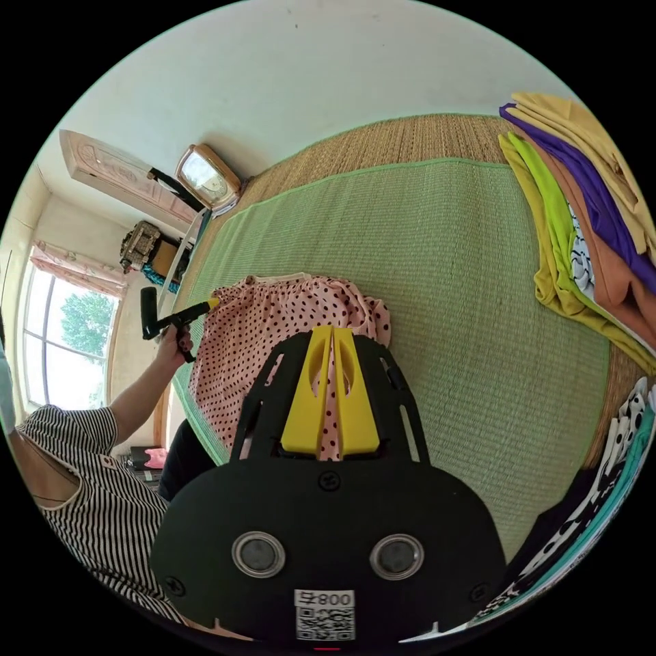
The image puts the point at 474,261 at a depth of 183 mm.
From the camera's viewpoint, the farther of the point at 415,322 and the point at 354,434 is the point at 415,322.
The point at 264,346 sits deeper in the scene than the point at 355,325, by 96 mm.
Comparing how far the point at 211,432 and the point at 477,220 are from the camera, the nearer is the point at 477,220.
